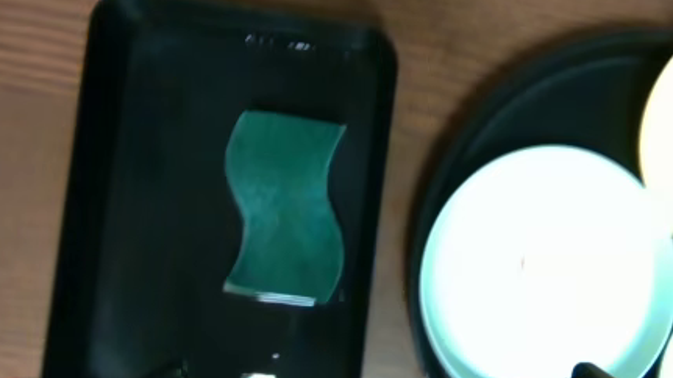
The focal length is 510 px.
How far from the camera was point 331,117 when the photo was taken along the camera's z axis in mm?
358

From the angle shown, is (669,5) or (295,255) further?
(669,5)

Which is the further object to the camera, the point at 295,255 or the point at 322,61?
the point at 322,61

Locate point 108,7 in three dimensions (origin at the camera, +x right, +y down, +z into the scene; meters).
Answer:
(-0.138, -0.110, 0.324)

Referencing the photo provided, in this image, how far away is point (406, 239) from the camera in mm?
357

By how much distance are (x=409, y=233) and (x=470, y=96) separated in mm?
110

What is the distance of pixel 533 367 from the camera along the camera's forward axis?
0.345m

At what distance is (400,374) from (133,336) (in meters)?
0.183

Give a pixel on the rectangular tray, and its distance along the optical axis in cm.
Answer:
(144, 161), 35.4 cm

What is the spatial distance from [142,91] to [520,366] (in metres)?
0.323

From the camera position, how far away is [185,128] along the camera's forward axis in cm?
35.6

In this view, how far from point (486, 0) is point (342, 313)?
0.815 feet

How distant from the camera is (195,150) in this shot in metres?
0.355

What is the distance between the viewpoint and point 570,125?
36.1 centimetres

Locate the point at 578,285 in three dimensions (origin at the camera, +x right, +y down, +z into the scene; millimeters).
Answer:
(175, 69, 350)

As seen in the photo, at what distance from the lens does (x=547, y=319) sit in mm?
347

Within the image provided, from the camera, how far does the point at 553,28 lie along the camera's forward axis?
36.9cm
